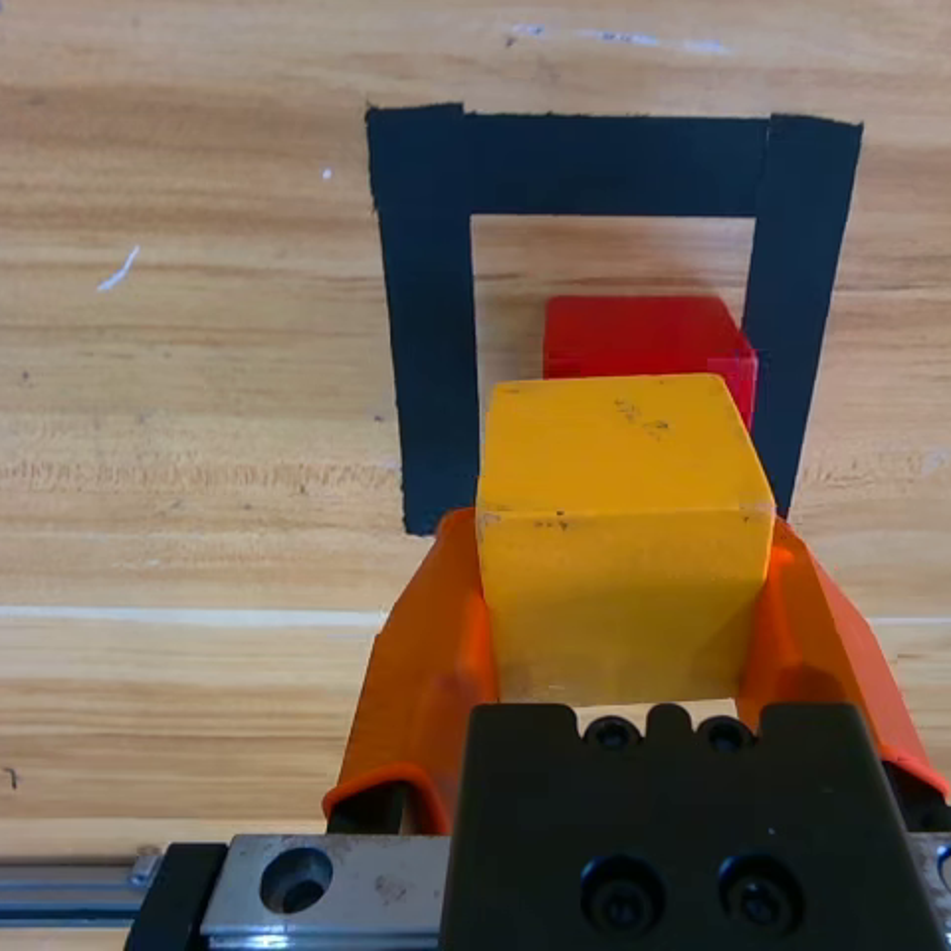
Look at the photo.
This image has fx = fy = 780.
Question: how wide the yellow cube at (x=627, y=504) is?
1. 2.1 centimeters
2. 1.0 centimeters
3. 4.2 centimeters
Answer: 3. 4.2 centimeters

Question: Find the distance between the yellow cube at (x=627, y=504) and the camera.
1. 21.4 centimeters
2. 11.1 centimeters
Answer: 2. 11.1 centimeters

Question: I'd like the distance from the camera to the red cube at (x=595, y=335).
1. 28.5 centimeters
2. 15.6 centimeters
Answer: 2. 15.6 centimeters

